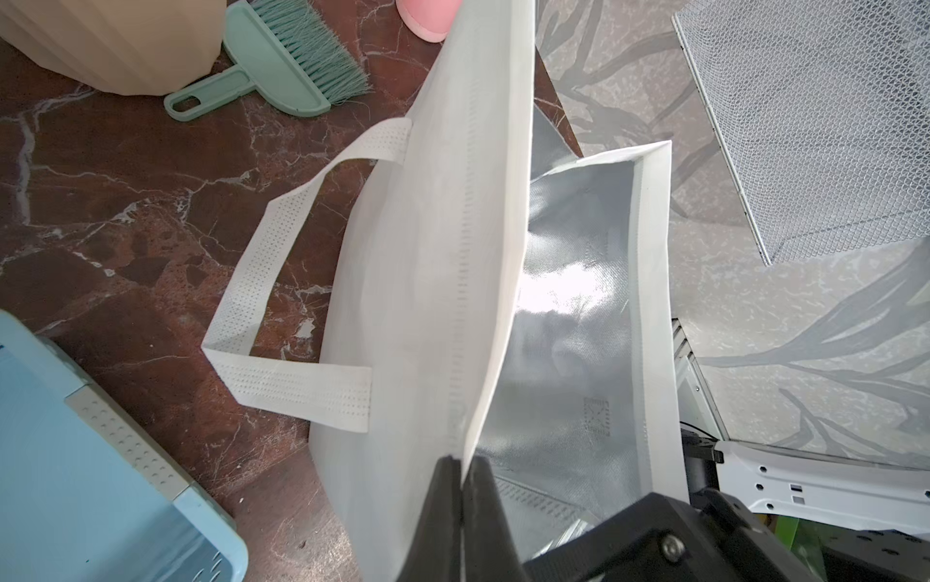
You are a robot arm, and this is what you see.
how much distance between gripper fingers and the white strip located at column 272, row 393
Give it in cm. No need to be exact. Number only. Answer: 12
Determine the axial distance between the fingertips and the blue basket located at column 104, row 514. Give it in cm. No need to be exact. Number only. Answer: 8
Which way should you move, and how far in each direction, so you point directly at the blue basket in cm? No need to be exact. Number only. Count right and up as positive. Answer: [-26, -15]
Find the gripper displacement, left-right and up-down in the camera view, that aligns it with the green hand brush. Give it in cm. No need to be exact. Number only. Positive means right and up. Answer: [-19, 14]
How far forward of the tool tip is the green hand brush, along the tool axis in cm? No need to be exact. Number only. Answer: 36
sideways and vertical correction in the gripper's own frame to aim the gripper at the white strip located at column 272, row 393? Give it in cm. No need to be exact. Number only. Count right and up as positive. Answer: [-10, -3]
